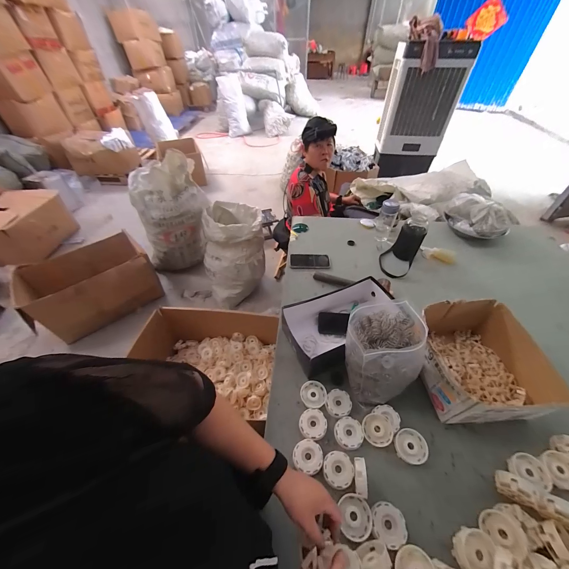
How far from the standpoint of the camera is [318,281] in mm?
955

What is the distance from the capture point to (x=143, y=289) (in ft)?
5.085

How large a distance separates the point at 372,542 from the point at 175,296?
5.704 feet

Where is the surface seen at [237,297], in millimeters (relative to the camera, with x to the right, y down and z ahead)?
(-333, 88, 1711)

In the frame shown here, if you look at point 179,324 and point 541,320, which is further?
point 179,324

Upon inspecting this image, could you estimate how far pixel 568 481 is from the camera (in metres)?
0.521

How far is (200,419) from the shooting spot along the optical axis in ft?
1.159

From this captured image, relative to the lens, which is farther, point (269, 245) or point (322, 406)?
point (269, 245)

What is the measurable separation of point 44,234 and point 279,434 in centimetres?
254.9

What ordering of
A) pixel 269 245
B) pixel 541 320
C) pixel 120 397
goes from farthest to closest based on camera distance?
pixel 269 245
pixel 541 320
pixel 120 397

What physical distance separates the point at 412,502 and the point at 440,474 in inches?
3.43

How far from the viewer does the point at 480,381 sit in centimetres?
64.2

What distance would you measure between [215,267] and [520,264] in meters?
1.588

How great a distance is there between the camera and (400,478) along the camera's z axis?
1.803 feet

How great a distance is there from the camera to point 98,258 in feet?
5.241

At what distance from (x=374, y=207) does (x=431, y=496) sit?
1.555m

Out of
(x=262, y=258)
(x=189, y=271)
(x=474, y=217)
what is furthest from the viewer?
(x=189, y=271)

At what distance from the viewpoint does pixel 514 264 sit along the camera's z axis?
1.013 m

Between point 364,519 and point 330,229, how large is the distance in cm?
101.4

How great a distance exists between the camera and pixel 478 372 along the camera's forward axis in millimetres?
663

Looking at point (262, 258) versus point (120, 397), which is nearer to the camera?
point (120, 397)

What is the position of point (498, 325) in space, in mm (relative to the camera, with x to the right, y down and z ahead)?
(599, 115, 679)

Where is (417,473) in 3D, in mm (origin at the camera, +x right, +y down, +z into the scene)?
(304, 432, 555)
